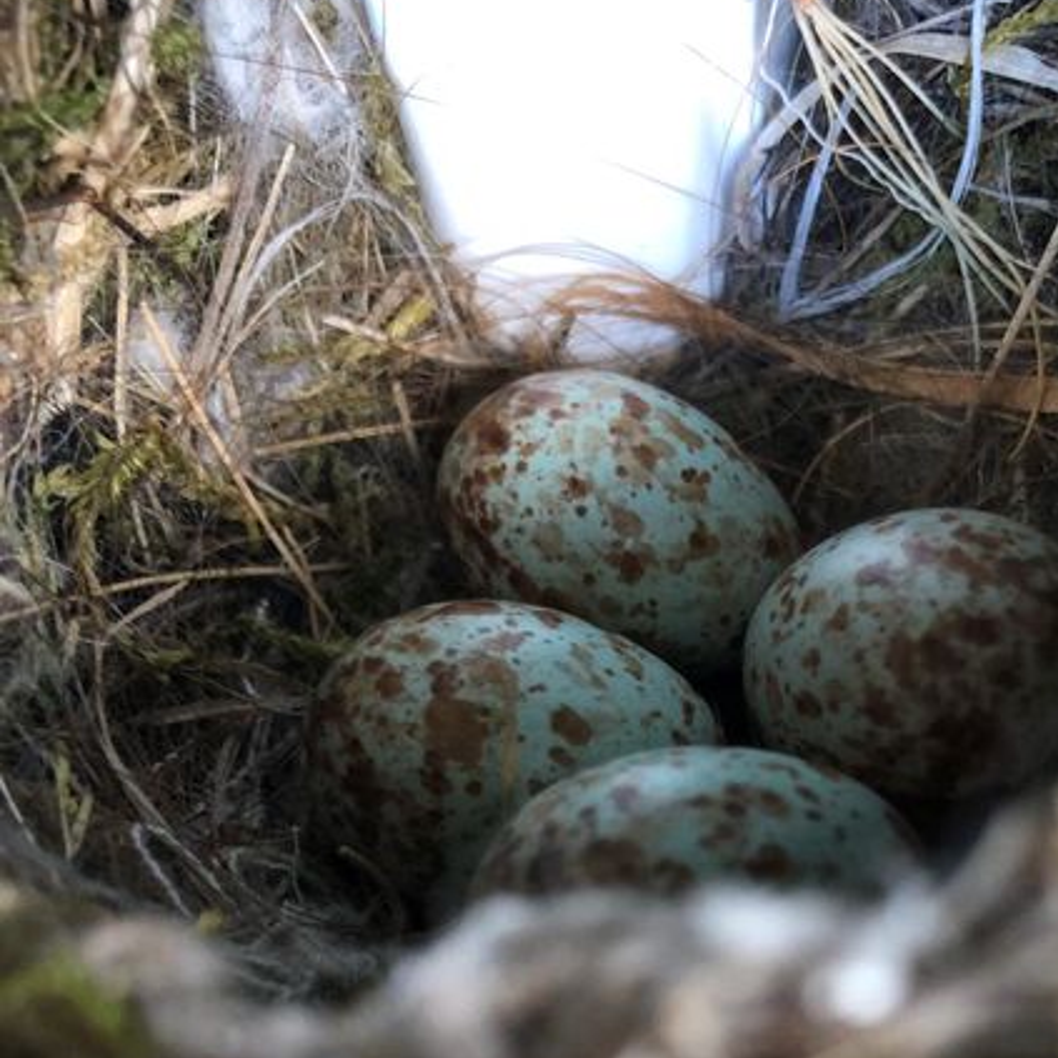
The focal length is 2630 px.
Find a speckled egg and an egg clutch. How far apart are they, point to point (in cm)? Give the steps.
Speckled egg: at (699, 829), depth ≈ 11.2 cm
Egg clutch: at (639, 664), depth ≈ 13.4 cm
Difference across the image ≈ 1.0 cm
Depth difference = 13.4 − 11.2 = 2.2 cm
Total distance = √(difference across the image² + depth difference²) = √(1.0² + 2.2²) = 2.4 cm
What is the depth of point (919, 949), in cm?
8.5
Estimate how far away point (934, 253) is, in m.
0.148
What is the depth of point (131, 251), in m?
0.136
